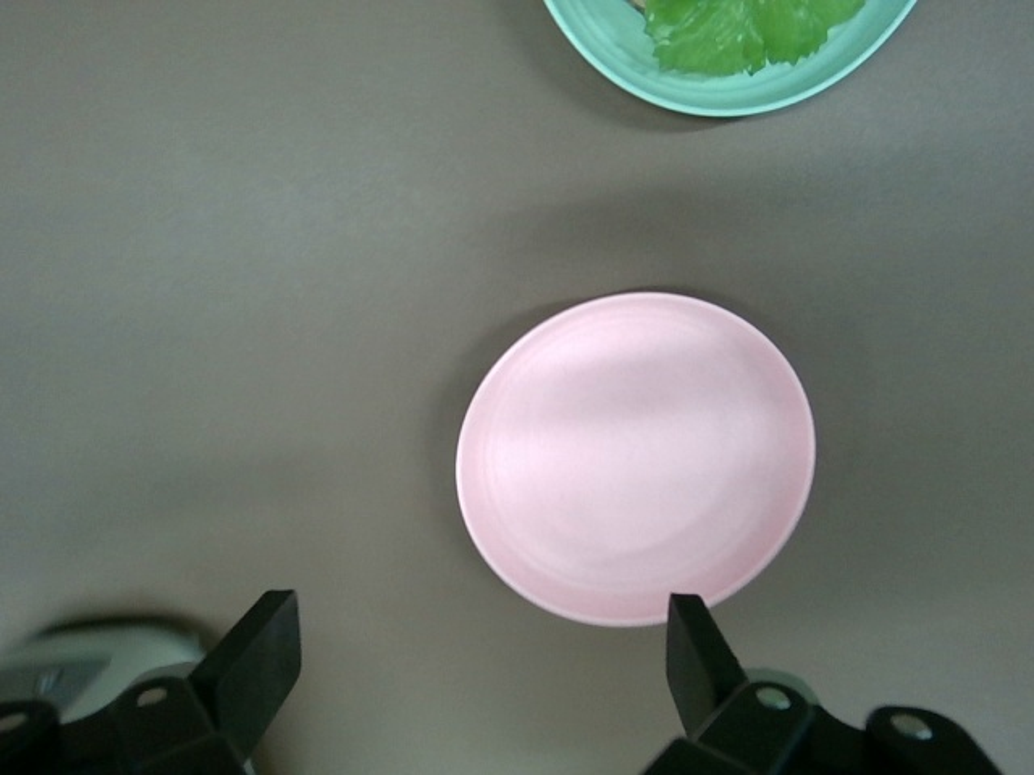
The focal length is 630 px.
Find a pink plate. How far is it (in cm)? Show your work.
Position in the image: (637, 452)
Edges: (466, 518), (805, 398)
Size in pixels = sqrt((805 - 466)^2 + (518 - 398)^2) = 360 px
Physical size ≈ 20.2 cm
Distance from the camera = focal length * physical size / size in pixels = 630 * 20.2 / 360 = 35.4 cm
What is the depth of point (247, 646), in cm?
12.5
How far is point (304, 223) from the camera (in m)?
0.333
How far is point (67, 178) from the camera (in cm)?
32.5
